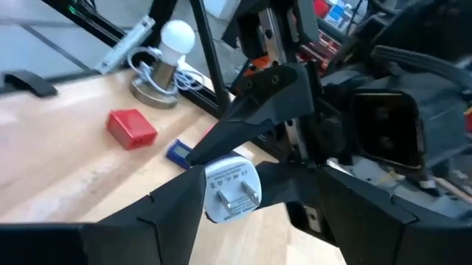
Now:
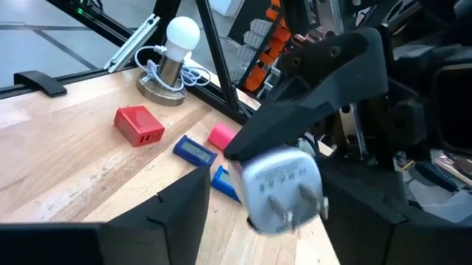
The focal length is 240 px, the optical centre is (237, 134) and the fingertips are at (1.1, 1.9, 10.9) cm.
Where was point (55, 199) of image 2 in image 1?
[45, 203]
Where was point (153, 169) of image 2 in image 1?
[144, 173]
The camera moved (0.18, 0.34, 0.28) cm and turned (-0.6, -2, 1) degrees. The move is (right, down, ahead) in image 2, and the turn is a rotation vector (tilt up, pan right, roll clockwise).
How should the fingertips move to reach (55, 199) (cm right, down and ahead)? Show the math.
Same point in image 1: (45, 203)
Lens distortion: small
Corrected for the turn = (45, 203) rotated by (0.6, 2, -1) degrees = (60, 202)
Shift in x = 60 - 55 = 5 px, too small to triangulate
Estimated depth ≈ 22.9 cm
Right of the camera ≈ -17.6 cm
Down from the camera ≈ 6.3 cm
Offset = (right, down, depth) - fingertips = (-17.6, 6.3, 22.9) - (1.1, 1.9, 10.9) = (-18.7, 4.4, 12.0) cm
Is that point where the fingertips would close? no
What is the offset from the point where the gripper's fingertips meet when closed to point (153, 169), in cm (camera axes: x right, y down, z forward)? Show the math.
Same point in image 1: (144, 173)
Lens distortion: small
Corrected for the turn = (144, 173) rotated by (0.6, 2, -1) degrees = (154, 171)
Shift in y = 171 - 169 = 2 px, too small to triangulate
Estimated depth ≈ 31.5 cm
Right of the camera = (x - centre x) * depth / focal length = (153 - 237) * 31.5 / 240 = -11.0 cm
Down from the camera = (y - centre y) * depth / focal length = (169 - 134) * 31.5 / 240 = 4.6 cm
Offset = (right, down, depth) - fingertips = (-11.0, 4.6, 31.5) - (1.1, 1.9, 10.9) = (-12.1, 2.7, 20.6) cm
Is that point where the fingertips would close? no
